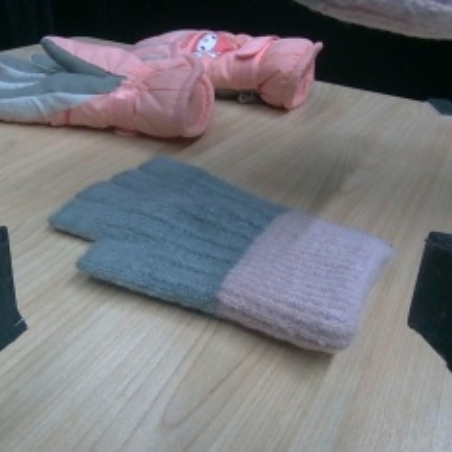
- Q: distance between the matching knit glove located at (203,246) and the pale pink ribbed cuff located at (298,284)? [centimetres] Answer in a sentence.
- As the crow flies, the matching knit glove located at (203,246) to the pale pink ribbed cuff located at (298,284) is 4.8 centimetres.
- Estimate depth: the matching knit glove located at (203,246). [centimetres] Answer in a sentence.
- Measured from the camera, the matching knit glove located at (203,246) is 19.4 centimetres away.
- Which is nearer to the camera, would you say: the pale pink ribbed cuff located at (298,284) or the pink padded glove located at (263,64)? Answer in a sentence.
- The nearer to the camera, of the pale pink ribbed cuff located at (298,284) and the pink padded glove located at (263,64), is the pale pink ribbed cuff.
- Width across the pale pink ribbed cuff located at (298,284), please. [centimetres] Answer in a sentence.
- Side to side, the width of the pale pink ribbed cuff located at (298,284) is about 5.0 centimetres.
